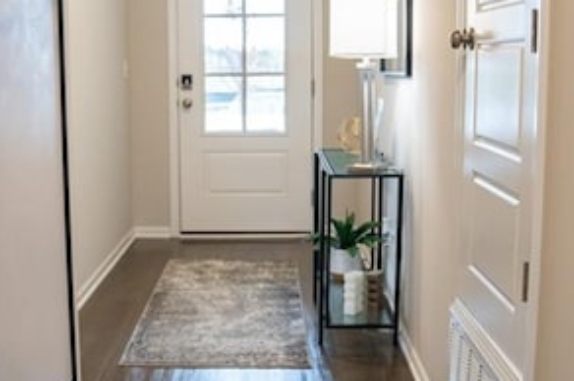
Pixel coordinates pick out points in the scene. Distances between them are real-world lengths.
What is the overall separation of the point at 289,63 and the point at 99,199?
5.56ft

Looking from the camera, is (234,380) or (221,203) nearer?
(234,380)

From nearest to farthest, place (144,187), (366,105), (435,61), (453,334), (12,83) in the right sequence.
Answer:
(12,83), (453,334), (435,61), (366,105), (144,187)

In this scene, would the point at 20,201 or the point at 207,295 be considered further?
the point at 207,295

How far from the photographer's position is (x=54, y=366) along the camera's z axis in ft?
7.63

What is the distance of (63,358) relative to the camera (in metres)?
2.44

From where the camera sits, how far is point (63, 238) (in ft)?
7.94

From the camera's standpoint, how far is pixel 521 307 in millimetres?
1802

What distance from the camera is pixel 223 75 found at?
231 inches

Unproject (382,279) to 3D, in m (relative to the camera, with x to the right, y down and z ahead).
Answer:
(0.43, 0.41, 4.01)

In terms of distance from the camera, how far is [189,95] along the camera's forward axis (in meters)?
5.88

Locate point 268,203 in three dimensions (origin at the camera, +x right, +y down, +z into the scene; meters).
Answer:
(-0.13, 0.09, 6.02)

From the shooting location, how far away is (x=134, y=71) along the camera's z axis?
5841mm

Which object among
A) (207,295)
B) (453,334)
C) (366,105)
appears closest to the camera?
(453,334)

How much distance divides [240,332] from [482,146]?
77.9 inches

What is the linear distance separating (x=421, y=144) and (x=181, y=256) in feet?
8.17

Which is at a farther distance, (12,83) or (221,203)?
(221,203)

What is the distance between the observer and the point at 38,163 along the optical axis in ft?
7.06

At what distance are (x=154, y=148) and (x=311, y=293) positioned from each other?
1938 millimetres

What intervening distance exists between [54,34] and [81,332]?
1875mm

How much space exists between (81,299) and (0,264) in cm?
254

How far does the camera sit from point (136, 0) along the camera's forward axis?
5778mm

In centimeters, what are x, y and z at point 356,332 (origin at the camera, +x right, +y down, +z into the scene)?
(31, 64, 391)
